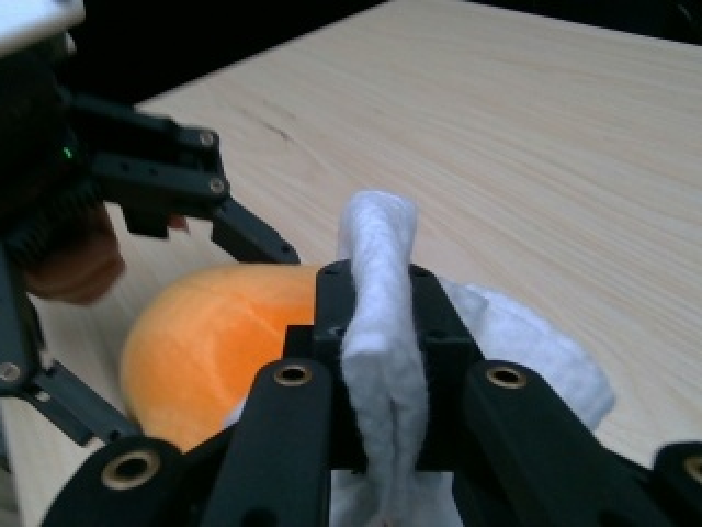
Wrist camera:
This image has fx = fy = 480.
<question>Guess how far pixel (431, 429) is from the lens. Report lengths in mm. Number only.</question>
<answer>79</answer>
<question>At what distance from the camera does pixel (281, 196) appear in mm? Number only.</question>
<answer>350</answer>
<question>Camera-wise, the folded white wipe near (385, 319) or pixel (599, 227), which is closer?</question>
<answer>folded white wipe near (385, 319)</answer>
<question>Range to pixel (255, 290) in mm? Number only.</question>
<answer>129</answer>
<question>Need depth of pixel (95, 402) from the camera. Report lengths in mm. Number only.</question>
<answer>135</answer>
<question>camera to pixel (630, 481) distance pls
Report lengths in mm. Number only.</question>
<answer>51</answer>
